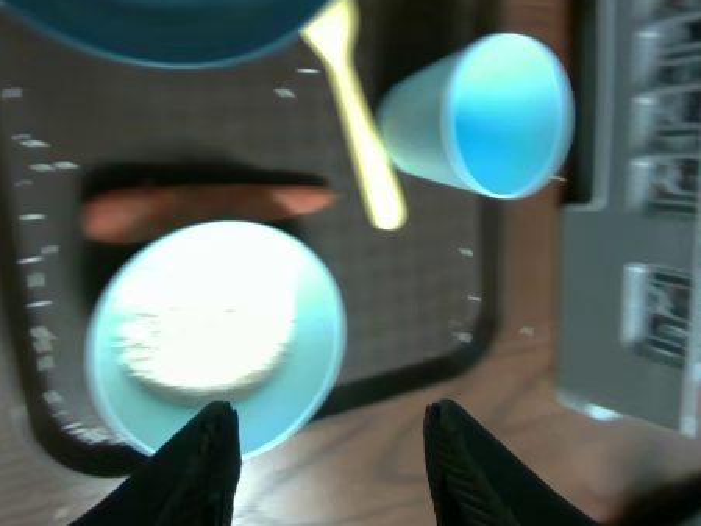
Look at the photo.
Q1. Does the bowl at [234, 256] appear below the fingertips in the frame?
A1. No.

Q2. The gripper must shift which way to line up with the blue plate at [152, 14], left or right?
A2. That's left.

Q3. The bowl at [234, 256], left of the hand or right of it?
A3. Hmm, left.

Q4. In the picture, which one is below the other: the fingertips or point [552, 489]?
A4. In the picture, point [552, 489] is below the fingertips.

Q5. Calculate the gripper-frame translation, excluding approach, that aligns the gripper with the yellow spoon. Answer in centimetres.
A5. Move 0.1cm right and 5.5cm up to align with the yellow spoon.

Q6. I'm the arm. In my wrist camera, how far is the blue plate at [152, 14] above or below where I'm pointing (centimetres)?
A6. Nudge it 6.6cm up.

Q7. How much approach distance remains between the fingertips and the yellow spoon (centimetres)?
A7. 23.3cm in the pointing direction.

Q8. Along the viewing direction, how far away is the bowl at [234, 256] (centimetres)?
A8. I'd say 26.8cm.

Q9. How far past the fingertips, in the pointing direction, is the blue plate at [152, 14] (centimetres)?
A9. Approx. 19.3cm.

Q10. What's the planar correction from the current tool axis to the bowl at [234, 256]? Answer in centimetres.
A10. The sideways and vertical offset from the gripper's axis to the bowl at [234, 256] is 4.8cm left and 5.0cm down.

